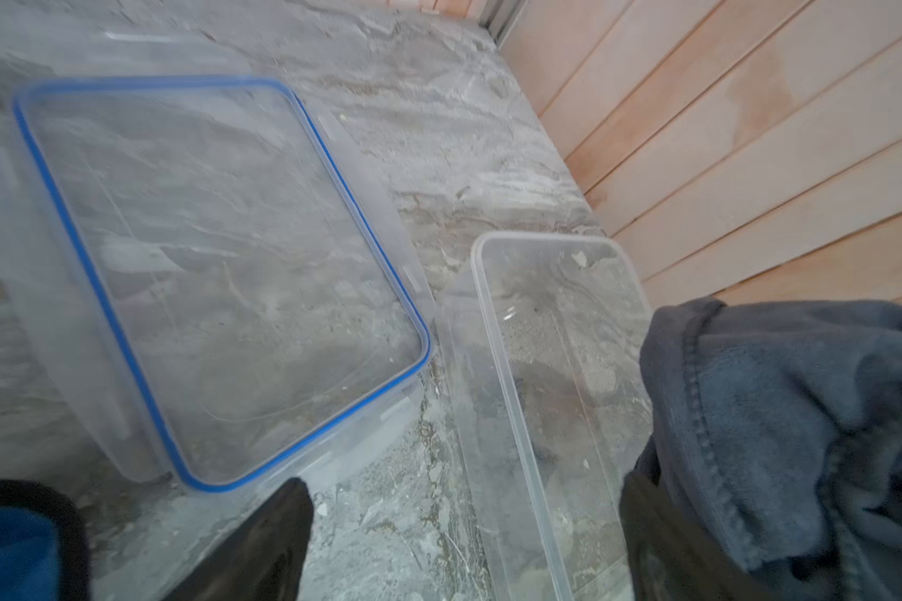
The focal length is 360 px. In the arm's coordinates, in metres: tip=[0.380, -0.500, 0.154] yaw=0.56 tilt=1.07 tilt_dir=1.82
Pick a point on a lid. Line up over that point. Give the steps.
Lid: pixel (263, 320)
Spot straight below the gripper: (347, 500)
Error right in the image ≈ -0.063 m
Error up in the image ≈ 0.086 m
Image right, in the arm's axes = (cos(yaw), sin(yaw)) = (cos(0.56), sin(0.56)) = (0.847, 0.531)
Image up, in the arm's axes = (-sin(yaw), cos(yaw)) = (-0.531, 0.847)
Move = error right × image right + error up × image up = -0.063 × (0.847, 0.531) + 0.086 × (-0.531, 0.847) = (-0.099, 0.039) m
Target = tip + move = (0.380, -0.500) + (-0.099, 0.039) = (0.281, -0.461) m
Length of the move = √((-0.099)² + 0.039²) = 0.106 m
Lined up already (within 0.02 m)? 0.106 ≥ 0.02, so no
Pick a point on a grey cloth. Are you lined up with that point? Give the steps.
Grey cloth: pixel (821, 443)
Spot straight below the gripper: (347, 500)
Error right in the image ≈ 0.132 m
Error up in the image ≈ 0.014 m
Image right, in the arm's axes = (cos(yaw), sin(yaw)) = (cos(0.56), sin(0.56)) = (0.847, 0.531)
Image up, in the arm's axes = (-sin(yaw), cos(yaw)) = (-0.531, 0.847)
Move = error right × image right + error up × image up = 0.132 × (0.847, 0.531) + 0.014 × (-0.531, 0.847) = (0.104, 0.082) m
Target = tip + move = (0.380, -0.500) + (0.104, 0.082) = (0.484, -0.418) m
Length of the move = √(0.104² + 0.082²) = 0.132 m
Lined up (within 0.02 m)? 0.132 ≥ 0.02, so no
